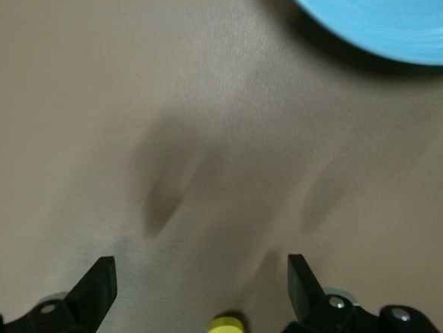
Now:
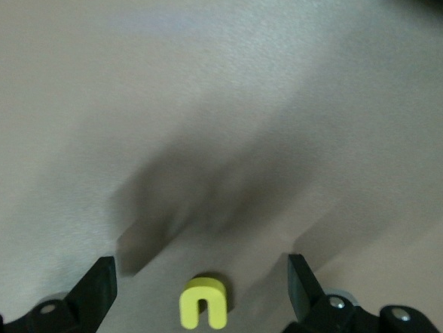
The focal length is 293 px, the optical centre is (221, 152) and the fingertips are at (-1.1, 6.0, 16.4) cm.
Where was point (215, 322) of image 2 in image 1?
out of view
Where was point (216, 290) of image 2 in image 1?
[233, 326]
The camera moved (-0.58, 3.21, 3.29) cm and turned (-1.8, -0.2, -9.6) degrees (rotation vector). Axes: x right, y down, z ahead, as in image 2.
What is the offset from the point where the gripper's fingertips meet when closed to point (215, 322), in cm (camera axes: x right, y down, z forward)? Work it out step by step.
In image 1: out of view, so can't triangulate
Depth by eye ≈ 14.6 cm
Right of the camera = (x − centre x) × depth ÷ focal length = (215 − 221) × 14.6 ÷ 293 = -0.3 cm
Down from the camera = (y − centre y) × depth ÷ focal length = (322 − 152) × 14.6 ÷ 293 = 8.5 cm
From the fingertips = (right, down, depth) − fingertips = (-0.3, 8.5, 14.6) − (-1.1, 6.0, 16.4) = (0.8, 2.5, -1.8) cm
Between the fingers? no
